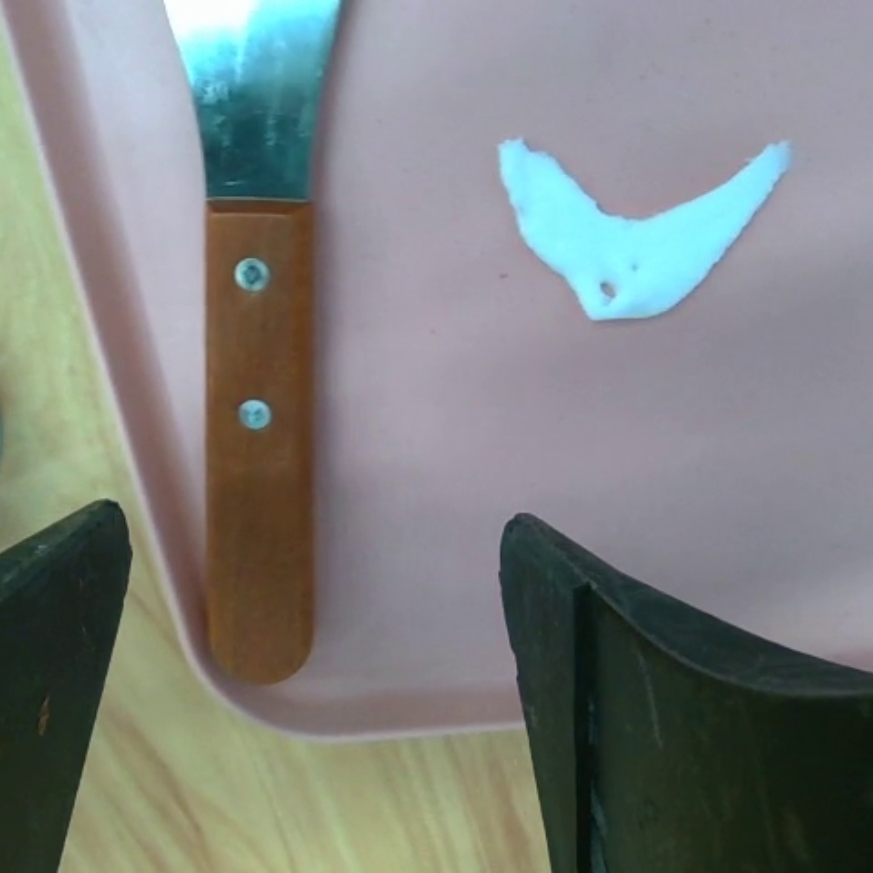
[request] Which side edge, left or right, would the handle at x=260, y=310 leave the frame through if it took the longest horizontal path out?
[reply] Right
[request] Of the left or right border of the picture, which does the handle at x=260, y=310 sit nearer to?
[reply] Left
